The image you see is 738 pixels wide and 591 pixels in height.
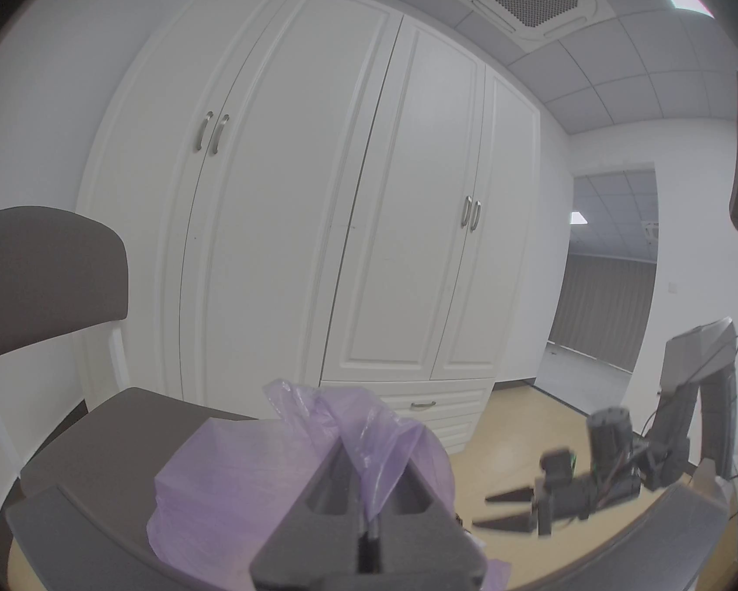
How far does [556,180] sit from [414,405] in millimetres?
2513

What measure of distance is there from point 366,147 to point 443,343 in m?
0.670

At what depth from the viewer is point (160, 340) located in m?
0.453

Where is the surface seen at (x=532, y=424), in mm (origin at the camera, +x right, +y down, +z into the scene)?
(1217, 932, 1289)

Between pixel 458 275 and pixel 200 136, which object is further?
pixel 458 275

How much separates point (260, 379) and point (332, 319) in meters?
0.266

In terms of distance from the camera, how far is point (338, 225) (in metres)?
0.577

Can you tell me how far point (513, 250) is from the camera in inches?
32.39

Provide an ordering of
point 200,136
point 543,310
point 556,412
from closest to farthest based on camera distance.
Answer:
point 200,136 < point 556,412 < point 543,310

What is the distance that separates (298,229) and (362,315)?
0.290 metres

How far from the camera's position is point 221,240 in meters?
0.481

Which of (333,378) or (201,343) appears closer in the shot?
(201,343)

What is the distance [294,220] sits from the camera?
0.536 meters

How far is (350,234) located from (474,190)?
0.472 m

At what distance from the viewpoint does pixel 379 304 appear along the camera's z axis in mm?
655

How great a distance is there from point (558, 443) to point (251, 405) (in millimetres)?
1818

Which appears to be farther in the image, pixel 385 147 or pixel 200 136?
pixel 385 147

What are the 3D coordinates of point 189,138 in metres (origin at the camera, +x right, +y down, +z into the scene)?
(-0.440, -0.398, 0.402)

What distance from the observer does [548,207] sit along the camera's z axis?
1.728m

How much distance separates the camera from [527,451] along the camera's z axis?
3.201ft

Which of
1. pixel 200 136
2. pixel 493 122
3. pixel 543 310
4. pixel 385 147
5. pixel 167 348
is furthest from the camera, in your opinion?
pixel 543 310

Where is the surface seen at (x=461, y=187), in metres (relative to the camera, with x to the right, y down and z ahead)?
(0.309, -0.363, 0.688)

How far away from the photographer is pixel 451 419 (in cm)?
86.2
